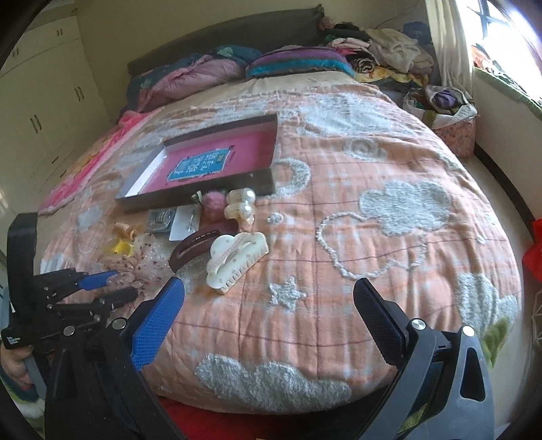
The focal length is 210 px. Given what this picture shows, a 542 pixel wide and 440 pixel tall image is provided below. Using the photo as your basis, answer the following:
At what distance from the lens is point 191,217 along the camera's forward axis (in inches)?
10.62

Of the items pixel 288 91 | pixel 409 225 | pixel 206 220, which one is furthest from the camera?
pixel 288 91

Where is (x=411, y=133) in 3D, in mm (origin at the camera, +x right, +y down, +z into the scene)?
(296, -184, 330)

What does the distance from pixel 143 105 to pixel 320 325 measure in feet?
5.254

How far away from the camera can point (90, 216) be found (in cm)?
36.4

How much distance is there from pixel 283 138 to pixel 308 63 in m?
0.936

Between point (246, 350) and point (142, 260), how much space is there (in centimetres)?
17.1

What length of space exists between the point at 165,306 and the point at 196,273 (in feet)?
0.459

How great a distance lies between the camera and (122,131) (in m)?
0.834

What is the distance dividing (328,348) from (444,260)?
0.165m

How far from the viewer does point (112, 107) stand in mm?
1930

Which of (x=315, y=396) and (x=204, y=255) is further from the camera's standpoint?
(x=204, y=255)

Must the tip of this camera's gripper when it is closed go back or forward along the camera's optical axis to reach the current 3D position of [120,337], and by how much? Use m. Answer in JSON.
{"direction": "back", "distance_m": 0.071}

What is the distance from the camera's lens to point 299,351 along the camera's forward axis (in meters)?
0.157

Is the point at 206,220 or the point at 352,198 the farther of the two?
the point at 206,220

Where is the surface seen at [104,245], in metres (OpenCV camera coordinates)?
(-0.296, 0.043, 0.286)

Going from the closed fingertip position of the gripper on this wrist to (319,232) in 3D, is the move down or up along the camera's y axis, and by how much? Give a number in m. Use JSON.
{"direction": "up", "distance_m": 0.025}

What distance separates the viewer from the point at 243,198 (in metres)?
0.250

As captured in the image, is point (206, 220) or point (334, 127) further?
point (334, 127)

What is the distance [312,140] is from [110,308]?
1.291 feet

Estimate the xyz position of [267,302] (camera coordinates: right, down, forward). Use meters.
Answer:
(-0.002, 0.077, 0.189)

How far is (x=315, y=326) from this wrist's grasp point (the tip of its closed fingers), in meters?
0.079

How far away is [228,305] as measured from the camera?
19.5 cm

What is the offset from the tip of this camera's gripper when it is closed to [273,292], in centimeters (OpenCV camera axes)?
(0.3, 3.2, 6.3)

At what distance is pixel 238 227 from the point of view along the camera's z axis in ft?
0.753

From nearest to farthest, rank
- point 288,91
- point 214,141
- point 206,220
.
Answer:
point 206,220, point 214,141, point 288,91

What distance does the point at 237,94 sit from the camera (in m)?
0.808
